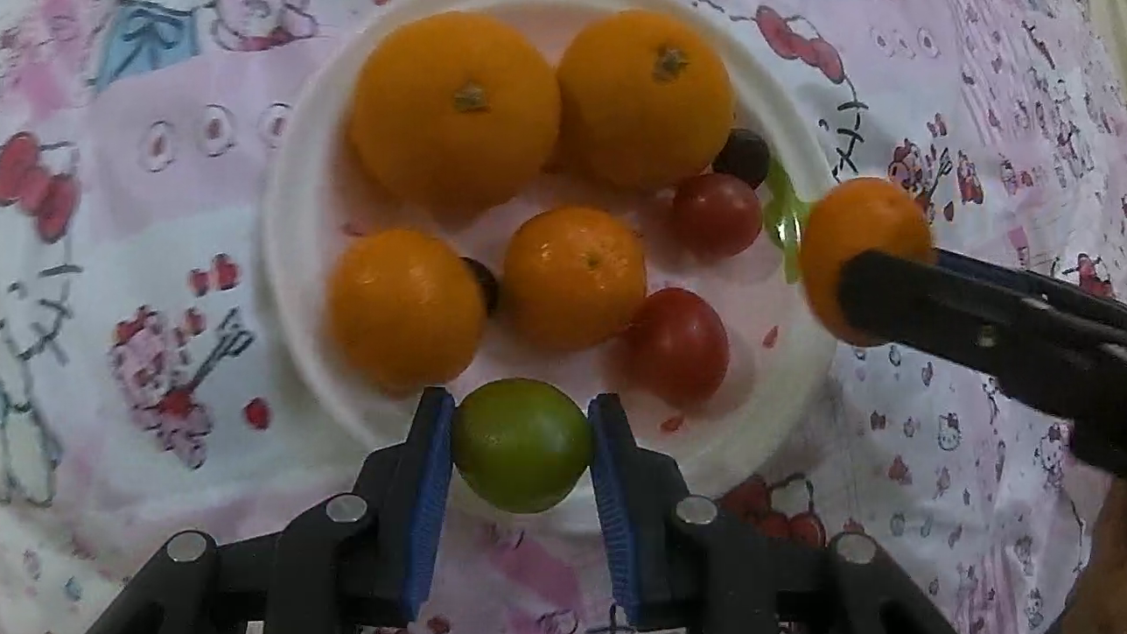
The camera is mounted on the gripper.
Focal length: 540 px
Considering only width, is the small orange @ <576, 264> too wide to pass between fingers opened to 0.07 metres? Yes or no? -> no
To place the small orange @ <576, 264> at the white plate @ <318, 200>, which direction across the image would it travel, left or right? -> left
